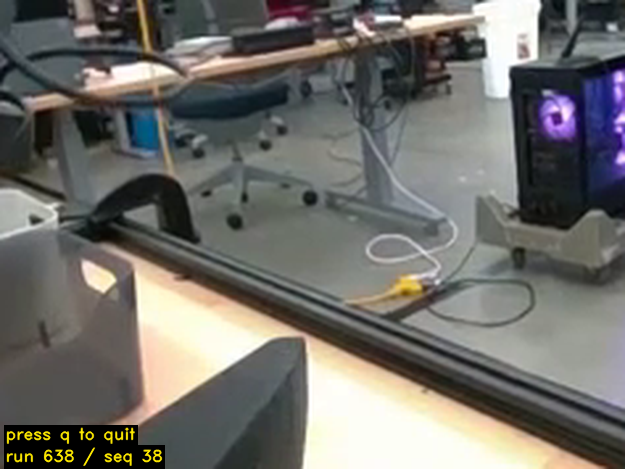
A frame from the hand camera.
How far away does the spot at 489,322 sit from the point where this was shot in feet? 8 feet.
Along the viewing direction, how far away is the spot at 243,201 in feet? 11 feet.
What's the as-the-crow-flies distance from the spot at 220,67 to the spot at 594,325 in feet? 4 feet.
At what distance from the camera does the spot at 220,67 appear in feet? 9 feet.
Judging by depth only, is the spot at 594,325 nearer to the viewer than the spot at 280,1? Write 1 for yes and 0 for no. 1
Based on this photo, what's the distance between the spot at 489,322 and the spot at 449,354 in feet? 6 feet.
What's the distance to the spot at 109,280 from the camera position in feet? 2 feet.
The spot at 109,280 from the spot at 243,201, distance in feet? 10 feet.
